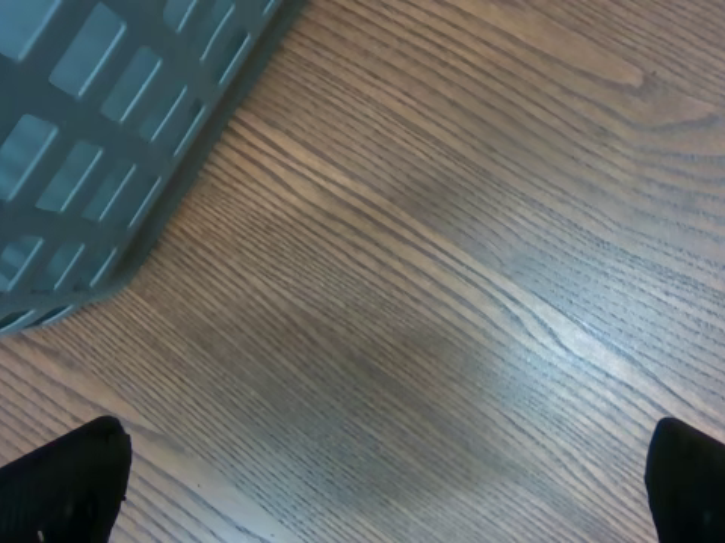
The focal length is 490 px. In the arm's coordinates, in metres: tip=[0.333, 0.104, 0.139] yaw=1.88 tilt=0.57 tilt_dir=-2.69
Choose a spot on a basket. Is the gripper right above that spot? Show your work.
Basket: pixel (70, 97)
Where the gripper would land: (406, 373)
Offset right in the picture ≈ -0.093 m
Offset up in the picture ≈ 0.087 m
Picture right, in the arm's axes = (cos(yaw), sin(yaw)) = (cos(1.88), sin(1.88)) = (-0.304, 0.953)
Picture up, in the arm's axes = (-sin(yaw), cos(yaw)) = (-0.953, -0.304)
Move = offset right × picture right + offset up × picture up = -0.093 × (-0.304, 0.953) + 0.087 × (-0.953, -0.304) = (-0.055, -0.115) m
New position = tip + move = (0.333, 0.104) + (-0.055, -0.115) = (0.278, -0.011) m
Length of the move = √((-0.055)² + (-0.115)²) = 0.127 m
Lined up (within 0.02 m)? 0.127 ≥ 0.02, so no
